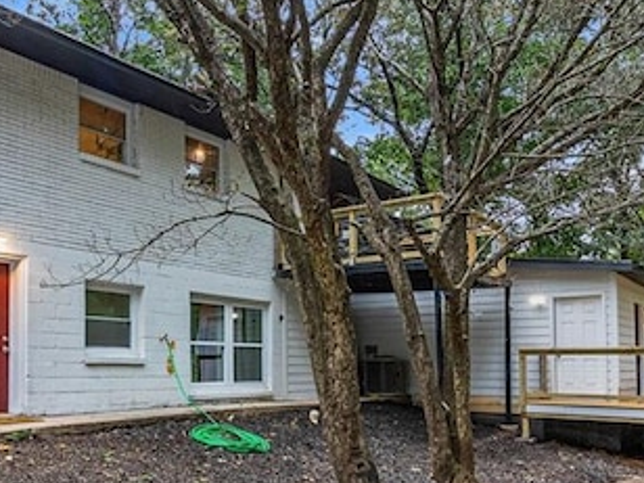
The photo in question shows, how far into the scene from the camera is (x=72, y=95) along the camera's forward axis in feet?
30.9

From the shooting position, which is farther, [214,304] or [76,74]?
[214,304]

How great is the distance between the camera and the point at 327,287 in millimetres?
4877

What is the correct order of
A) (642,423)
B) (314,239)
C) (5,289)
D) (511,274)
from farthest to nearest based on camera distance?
(511,274) → (642,423) → (5,289) → (314,239)

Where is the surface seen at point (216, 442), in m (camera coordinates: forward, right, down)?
(8.17, -1.23, 2.31)

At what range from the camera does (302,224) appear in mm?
4939

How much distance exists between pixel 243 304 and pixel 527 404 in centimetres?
481

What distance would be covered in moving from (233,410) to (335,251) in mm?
6147

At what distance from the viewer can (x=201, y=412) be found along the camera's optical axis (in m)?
9.65

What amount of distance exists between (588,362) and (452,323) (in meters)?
7.37

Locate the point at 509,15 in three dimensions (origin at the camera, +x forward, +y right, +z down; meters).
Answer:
(8.30, 2.06, -2.52)

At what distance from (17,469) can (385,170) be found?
14.0 meters

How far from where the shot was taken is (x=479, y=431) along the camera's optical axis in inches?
470

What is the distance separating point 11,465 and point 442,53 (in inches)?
217

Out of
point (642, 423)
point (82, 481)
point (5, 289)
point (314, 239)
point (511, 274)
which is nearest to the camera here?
point (314, 239)

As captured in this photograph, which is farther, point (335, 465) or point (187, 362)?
point (187, 362)

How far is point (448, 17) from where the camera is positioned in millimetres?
7991

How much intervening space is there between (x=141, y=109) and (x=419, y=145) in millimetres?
7300

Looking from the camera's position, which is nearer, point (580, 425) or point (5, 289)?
point (5, 289)

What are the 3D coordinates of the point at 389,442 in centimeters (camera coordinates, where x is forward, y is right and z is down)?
(999, 91, 276)

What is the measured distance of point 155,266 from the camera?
10280 mm

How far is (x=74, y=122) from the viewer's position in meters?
9.44

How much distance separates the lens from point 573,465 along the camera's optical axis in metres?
9.38
